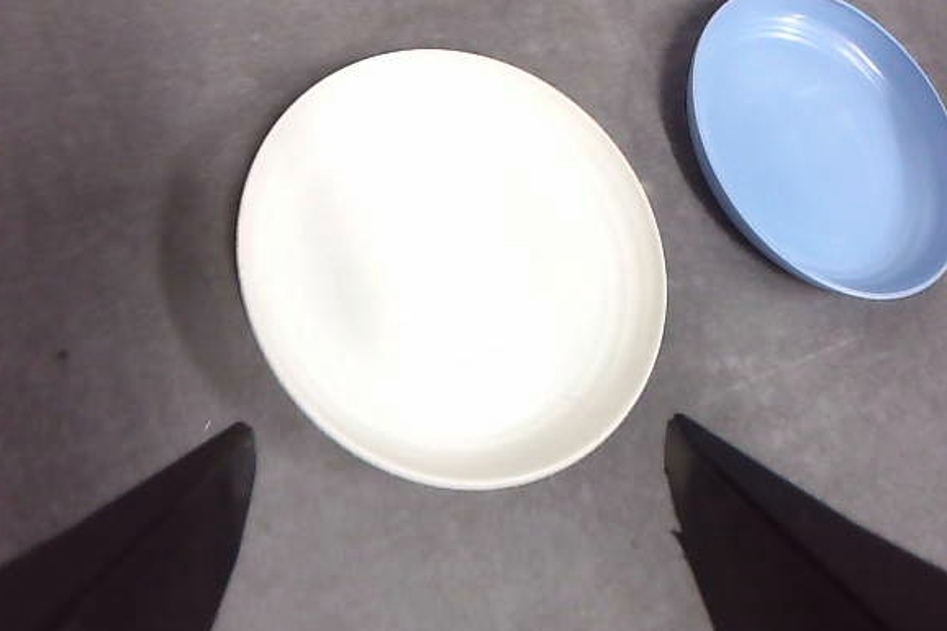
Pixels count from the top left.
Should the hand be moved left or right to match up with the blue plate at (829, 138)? Relative to the end effector, the blue plate at (829, 138) falls on the right.
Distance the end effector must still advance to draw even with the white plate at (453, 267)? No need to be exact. Depth-wise, along the approach, the white plate at (453, 267) lies in front of the fingers by 22 centimetres.
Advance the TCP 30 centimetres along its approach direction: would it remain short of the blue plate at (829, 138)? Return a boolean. true
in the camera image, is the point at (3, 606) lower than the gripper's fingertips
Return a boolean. True.
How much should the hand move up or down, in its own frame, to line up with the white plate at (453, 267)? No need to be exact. The up/down move of the end effector in its own frame that lines it up with the white plate at (453, 267) is 5 centimetres down.
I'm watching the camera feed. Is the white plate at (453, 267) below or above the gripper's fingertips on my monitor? The white plate at (453, 267) appears above the gripper's fingertips in the picture.
